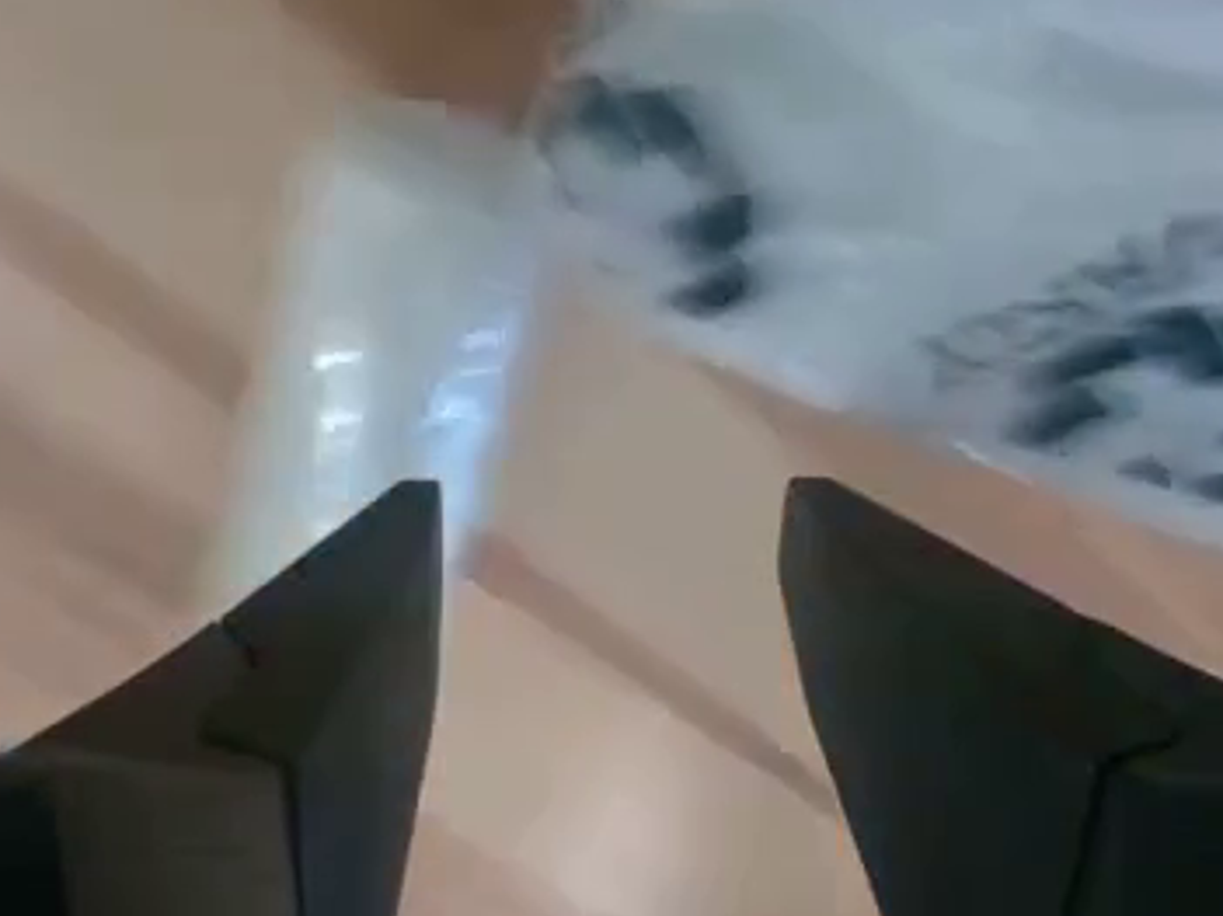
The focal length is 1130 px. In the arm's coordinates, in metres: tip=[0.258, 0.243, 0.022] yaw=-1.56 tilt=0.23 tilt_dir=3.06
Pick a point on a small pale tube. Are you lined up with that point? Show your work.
Small pale tube: pixel (381, 374)
Spot straight below the gripper: (595, 337)
Offset right in the image ≈ -0.025 m
Offset up in the image ≈ -0.004 m
Image right, in the arm's axes = (cos(yaw), sin(yaw)) = (cos(-1.56), sin(-1.56)) = (0.011, -1.000)
Image up, in the arm's axes = (-sin(yaw), cos(yaw)) = (1.000, 0.011)
Move = offset right * image right + offset up * image up = -0.025 * (0.011, -1.000) + (-0.004) * (1.000, 0.011) = (-0.004, 0.025) m
Goal = tip + move = (0.258, 0.243) + (-0.004, 0.025) = (0.254, 0.268) m
Distance to move = sqrt((-0.004)^2 + 0.025^2) = 0.025 m
Lined up (within 0.02 m)? 0.025 >= 0.02, so no
